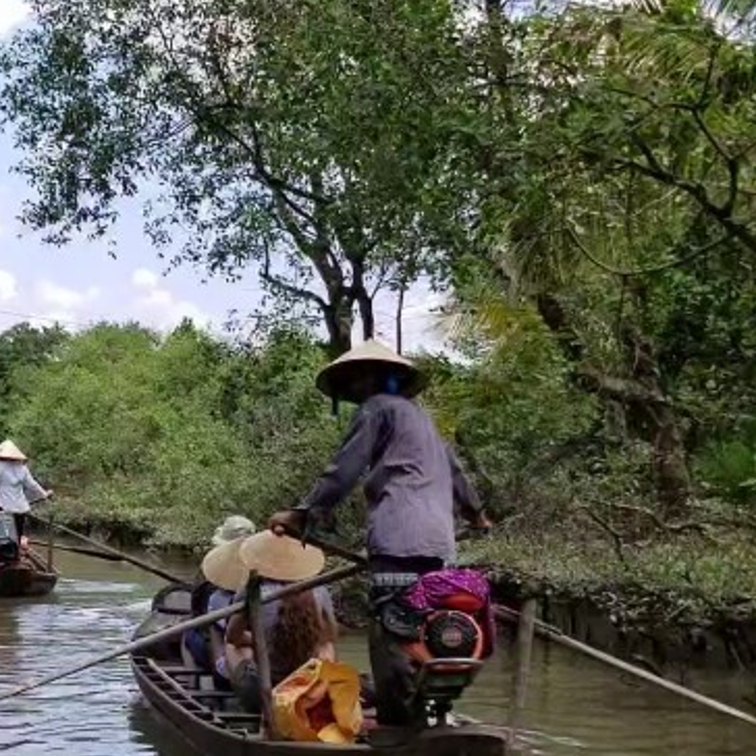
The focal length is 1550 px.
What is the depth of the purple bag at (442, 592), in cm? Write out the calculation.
Edges: (404, 594), (490, 594)
Real size ≈ 36.4 cm
Size in pixels = 490 - 404 = 86 px
Distance from the camera = focal length * real size / size in pixels = 1550 * 36.4 / 86 = 656.0 cm
